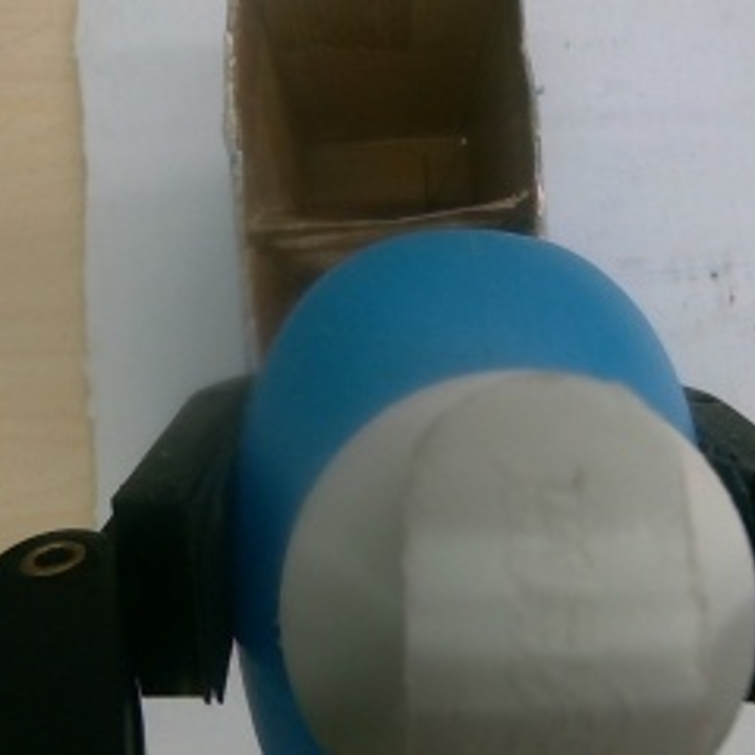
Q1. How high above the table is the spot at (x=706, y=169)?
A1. 0 mm

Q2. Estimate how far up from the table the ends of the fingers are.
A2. 297 mm

